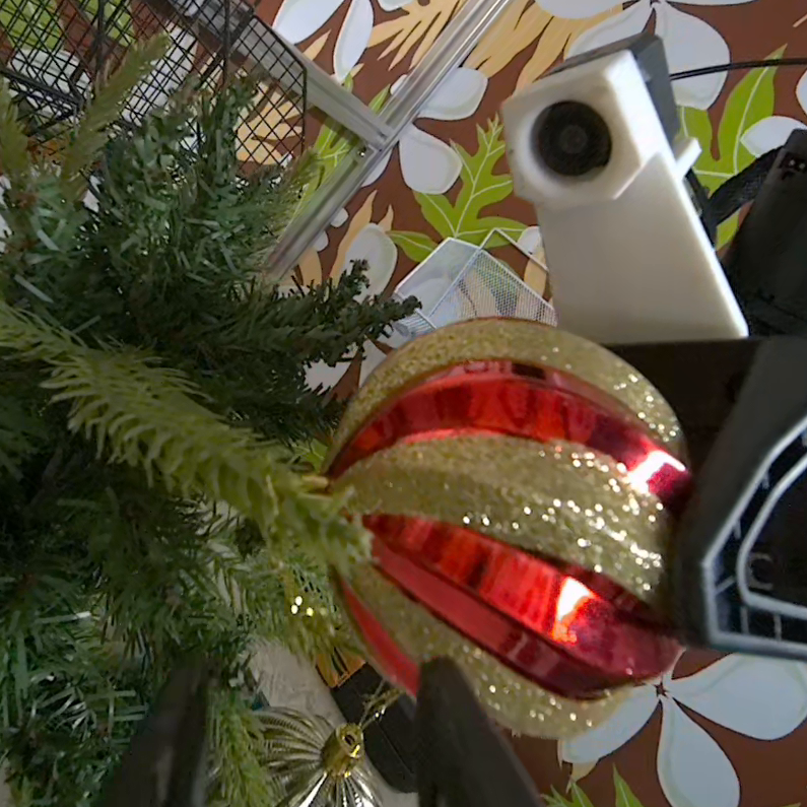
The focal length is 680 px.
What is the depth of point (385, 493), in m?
0.120
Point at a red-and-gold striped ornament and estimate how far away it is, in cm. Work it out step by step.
Location: (510, 462)
Opposite edges: (363, 520), (669, 535)
Apparent size = √((669 − 363)² + (535 − 520)²) = 306 px
True size ≈ 5.0 cm
Distance = focal length × true size ÷ apparent size = 680 × 5.0 ÷ 306 = 11.1 cm
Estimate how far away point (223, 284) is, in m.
0.241
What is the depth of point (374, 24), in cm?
75.4
